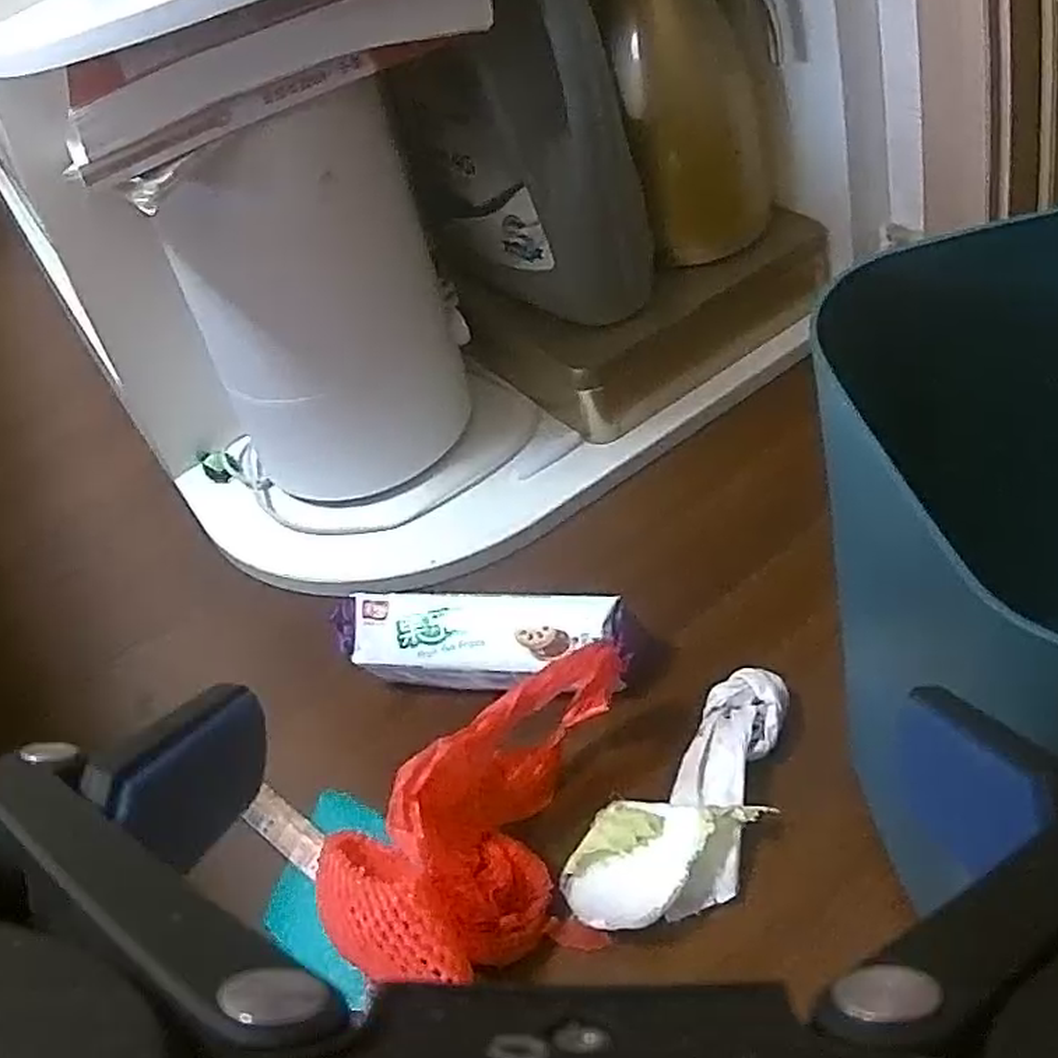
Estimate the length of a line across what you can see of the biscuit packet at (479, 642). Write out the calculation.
Physical size ≈ 19.7 cm
Edges: (340, 642), (654, 642)
Size in pixels = 654 - 340 = 314 px
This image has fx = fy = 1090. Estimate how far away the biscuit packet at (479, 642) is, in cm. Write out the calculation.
Depth = focal length * physical size / size in pixels = 1090 * 19.7 / 314 = 68.4 cm
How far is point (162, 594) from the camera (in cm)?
81.6
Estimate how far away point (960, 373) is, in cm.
48.8
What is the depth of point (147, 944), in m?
0.07
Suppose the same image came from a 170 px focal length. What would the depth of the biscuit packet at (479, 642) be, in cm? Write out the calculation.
Depth = focal length * physical size / size in pixels = 170 * 19.7 / 314 = 10.7 cm
